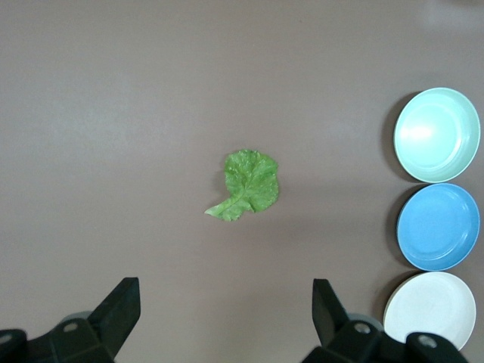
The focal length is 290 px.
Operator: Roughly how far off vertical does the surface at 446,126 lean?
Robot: 89 deg.
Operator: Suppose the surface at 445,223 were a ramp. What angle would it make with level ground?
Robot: 0 deg.
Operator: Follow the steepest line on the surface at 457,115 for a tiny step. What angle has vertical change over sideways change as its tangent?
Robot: 24 deg.
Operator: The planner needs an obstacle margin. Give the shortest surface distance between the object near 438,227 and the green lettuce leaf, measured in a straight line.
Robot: 0.276 metres.
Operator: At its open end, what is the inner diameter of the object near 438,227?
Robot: 0.183 metres.
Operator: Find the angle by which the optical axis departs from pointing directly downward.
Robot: 9 deg.
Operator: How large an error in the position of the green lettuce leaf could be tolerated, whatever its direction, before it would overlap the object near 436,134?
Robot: 0.250 metres.
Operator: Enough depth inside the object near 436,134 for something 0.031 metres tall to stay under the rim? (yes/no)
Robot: No.
